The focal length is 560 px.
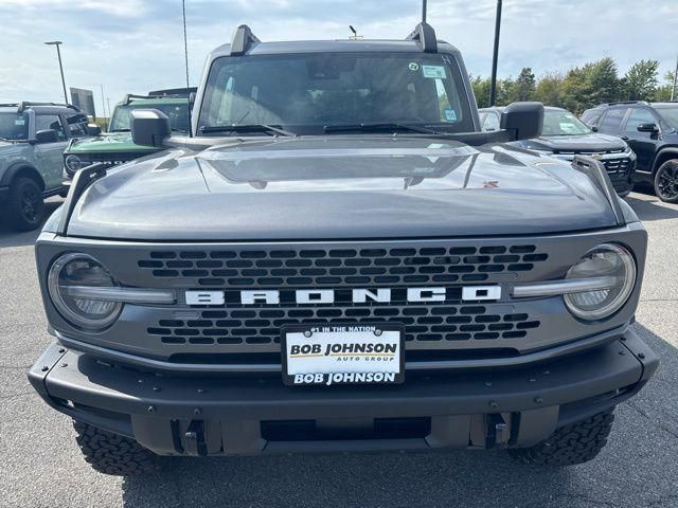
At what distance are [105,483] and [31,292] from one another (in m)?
3.63

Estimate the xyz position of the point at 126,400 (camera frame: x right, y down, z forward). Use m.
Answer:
(-0.69, 0.48, 1.83)

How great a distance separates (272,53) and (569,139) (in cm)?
743

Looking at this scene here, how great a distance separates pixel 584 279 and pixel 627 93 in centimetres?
5559

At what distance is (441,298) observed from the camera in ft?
5.86

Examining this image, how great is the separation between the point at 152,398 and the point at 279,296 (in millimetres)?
534

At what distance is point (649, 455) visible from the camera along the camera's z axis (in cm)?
272

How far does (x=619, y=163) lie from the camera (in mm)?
9031

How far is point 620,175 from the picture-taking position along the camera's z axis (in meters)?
9.02

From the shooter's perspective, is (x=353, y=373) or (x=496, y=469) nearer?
(x=353, y=373)

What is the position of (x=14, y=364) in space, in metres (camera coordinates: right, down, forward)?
(-2.22, 0.76, 3.84)

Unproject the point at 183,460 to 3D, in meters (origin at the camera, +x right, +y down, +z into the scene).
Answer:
(-0.75, 1.00, 2.70)

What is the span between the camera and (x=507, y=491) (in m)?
2.49

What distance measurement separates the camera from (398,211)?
1.79 meters

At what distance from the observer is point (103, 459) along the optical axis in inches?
92.4

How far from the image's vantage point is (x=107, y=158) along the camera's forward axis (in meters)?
8.31

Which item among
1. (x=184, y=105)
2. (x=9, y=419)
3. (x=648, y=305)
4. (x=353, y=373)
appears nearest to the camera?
(x=353, y=373)

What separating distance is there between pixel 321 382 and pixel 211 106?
2.18m

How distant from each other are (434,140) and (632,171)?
296 inches

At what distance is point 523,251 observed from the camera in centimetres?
177

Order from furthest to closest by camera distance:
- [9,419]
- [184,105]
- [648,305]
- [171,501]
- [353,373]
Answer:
1. [184,105]
2. [648,305]
3. [9,419]
4. [171,501]
5. [353,373]

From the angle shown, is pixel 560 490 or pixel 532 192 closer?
pixel 532 192

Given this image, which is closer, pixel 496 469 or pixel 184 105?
pixel 496 469
